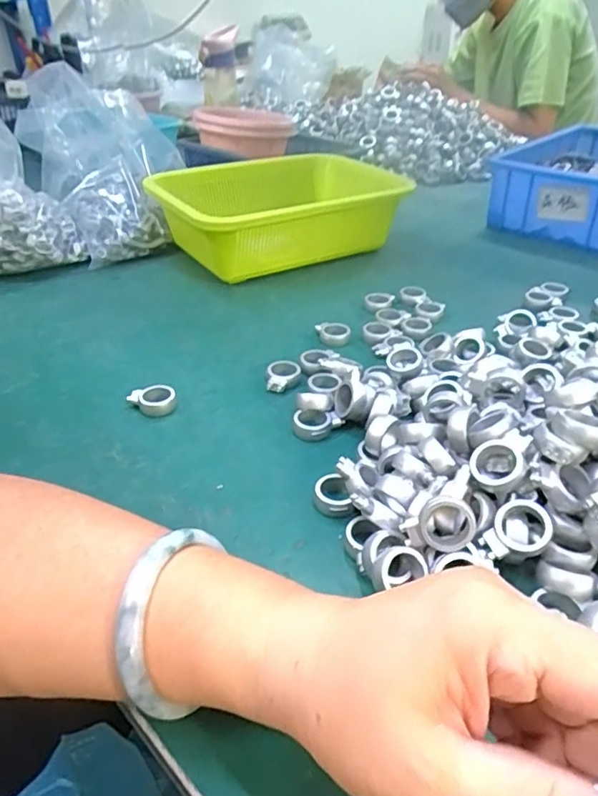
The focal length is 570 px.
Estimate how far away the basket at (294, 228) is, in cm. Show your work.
Edge pixels: (166, 221), (414, 188)
Physical size: about 28.5 cm
Apparent size = sqrt((414 - 166)^2 + (221 - 188)^2) = 250 px
Depth = focal length * physical size / apparent size = 570 * 28.5 / 250 = 65.0 cm
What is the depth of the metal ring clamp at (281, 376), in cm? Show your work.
Edge pixels: (265, 374), (301, 374)
Physical size: about 2.7 cm
Apparent size = 301 - 265 = 36 px
Depth = focal length * physical size / apparent size = 570 * 2.7 / 36 = 42.8 cm
